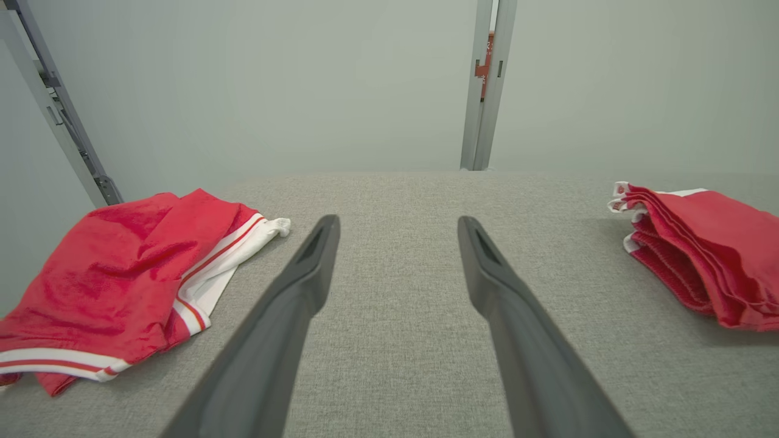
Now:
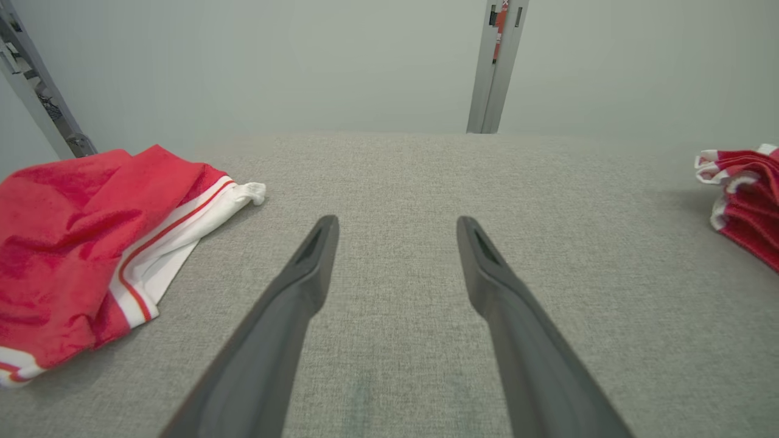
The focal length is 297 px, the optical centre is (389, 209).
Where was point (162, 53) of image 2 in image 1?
[186, 105]
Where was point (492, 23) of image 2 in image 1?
[477, 74]
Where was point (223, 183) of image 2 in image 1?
[255, 219]
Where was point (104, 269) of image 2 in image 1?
[170, 288]
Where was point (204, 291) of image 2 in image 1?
[246, 306]
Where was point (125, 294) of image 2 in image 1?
[184, 309]
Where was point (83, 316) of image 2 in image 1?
[157, 324]
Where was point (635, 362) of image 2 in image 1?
[591, 351]
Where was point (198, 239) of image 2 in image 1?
[237, 266]
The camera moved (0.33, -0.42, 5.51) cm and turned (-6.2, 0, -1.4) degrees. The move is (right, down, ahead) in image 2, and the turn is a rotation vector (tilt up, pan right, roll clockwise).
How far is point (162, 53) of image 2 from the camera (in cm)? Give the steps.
Match in image 1: (186, 105)
Lens distortion: too large to triangulate
Depth ≈ 60.9 cm
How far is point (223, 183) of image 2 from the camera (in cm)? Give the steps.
Match in image 1: (255, 219)
Lens distortion: small
Without the rotation = (255, 219) rotated by (6.2, 0, 1.4) degrees = (255, 184)
Parallax in x = 255 − 223 = 32 px
Pixels from centre = 255 − 389 = -134 px
Depth = (focal length × move right − pixels from centre × move ahead) / parallax = (297 × 0.33 − (-134) × 5.51) / 32 = (98.01 − (-738.34)) / 32 = 836.35 / 32 = 26.1 cm
